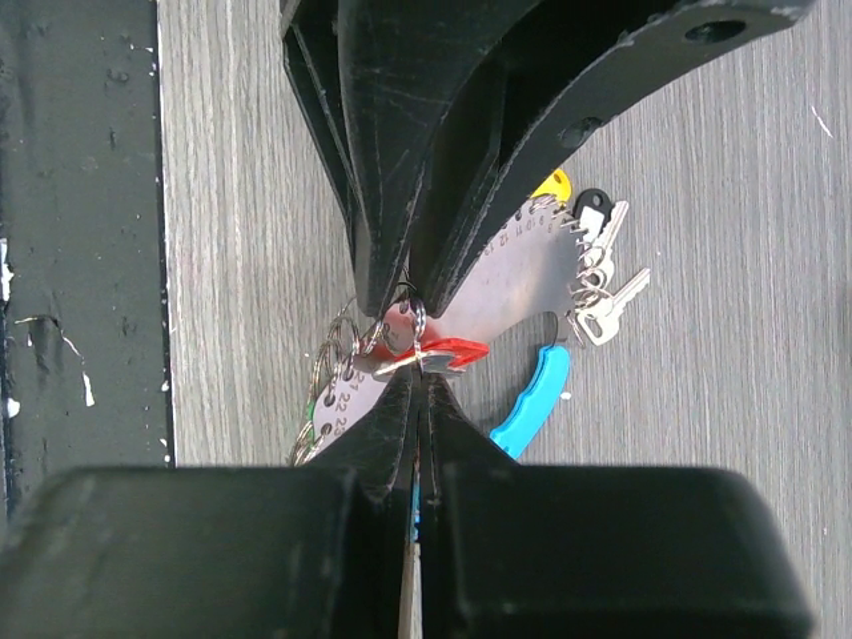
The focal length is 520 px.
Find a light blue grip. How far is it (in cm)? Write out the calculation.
Location: (513, 435)
Edge pixels: (521, 393), (552, 411)
Apparent span = √((552 − 521)² + (411 − 393)²) = 36 px
Actual span ≈ 1.8 cm
Depth = focal length × actual span ÷ apparent span = 520 × 1.8 ÷ 36 = 26.0 cm
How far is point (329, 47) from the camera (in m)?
0.117
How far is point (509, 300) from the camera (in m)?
0.195
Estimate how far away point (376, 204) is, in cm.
11.1
